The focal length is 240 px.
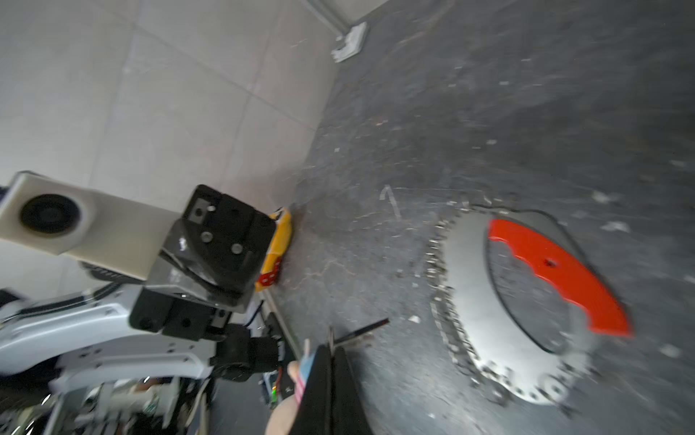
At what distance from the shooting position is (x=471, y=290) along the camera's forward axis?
0.850 feet

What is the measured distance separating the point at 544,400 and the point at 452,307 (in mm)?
94

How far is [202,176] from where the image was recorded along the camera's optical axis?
65.2cm

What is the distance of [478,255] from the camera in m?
0.262

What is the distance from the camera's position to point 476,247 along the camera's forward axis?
0.871 feet

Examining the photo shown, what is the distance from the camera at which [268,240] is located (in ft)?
0.648

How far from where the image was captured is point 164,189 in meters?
0.619

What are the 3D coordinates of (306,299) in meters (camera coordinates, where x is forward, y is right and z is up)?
(0.504, -0.053, -0.158)

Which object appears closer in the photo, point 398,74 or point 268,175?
point 398,74

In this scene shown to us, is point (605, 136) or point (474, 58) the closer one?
point (605, 136)

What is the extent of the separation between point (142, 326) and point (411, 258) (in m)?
0.287

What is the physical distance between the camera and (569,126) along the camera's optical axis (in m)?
0.227

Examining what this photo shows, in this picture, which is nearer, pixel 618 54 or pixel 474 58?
pixel 618 54

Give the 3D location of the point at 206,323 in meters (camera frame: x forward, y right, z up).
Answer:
(0.185, -0.095, -0.075)

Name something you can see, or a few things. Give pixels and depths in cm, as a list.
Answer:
- keys (359, 333): 36.9 cm

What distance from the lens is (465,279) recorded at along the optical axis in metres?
0.267

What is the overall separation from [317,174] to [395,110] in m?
0.241

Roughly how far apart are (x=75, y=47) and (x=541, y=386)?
2.861 feet
